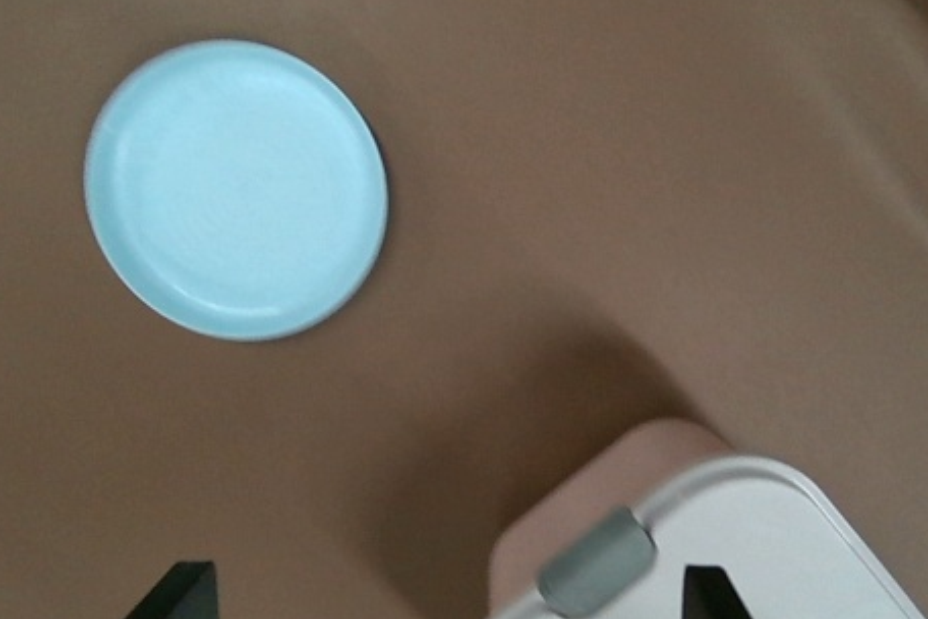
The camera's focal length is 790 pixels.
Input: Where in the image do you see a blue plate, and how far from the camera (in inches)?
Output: (241, 190), 20.0 inches
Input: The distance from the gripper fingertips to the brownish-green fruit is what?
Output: I can't see the brownish-green fruit here.
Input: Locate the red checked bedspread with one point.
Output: This image doesn't seem to have a red checked bedspread in it.
